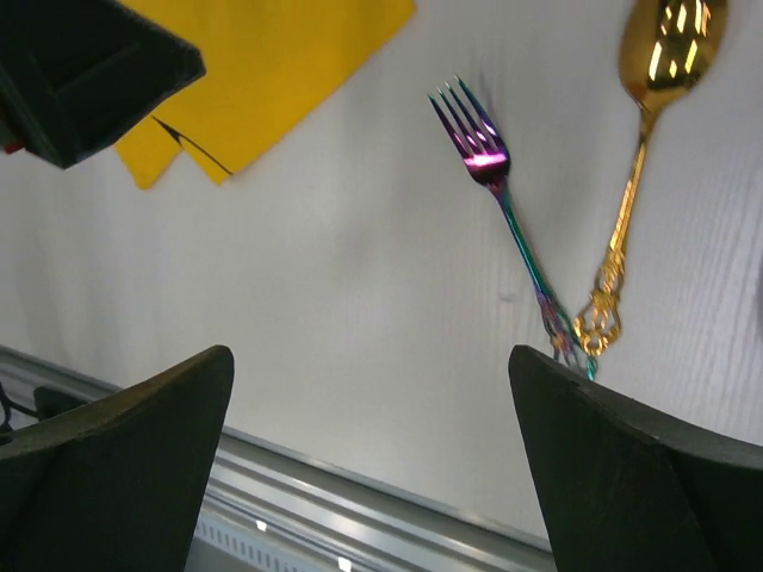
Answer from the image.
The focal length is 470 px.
Straight-line from the fingertips, is the fork @ column 481, row 145 further than 230mm away? Yes or no?

no

In the wrist camera image, does the fork @ column 481, row 145 need to be moved right or left to be at the gold spoon @ column 671, row 38?

right

Tell me whether the gold spoon @ column 671, row 38 needs to go down or up in the image to reach the fork @ column 481, row 145.

down

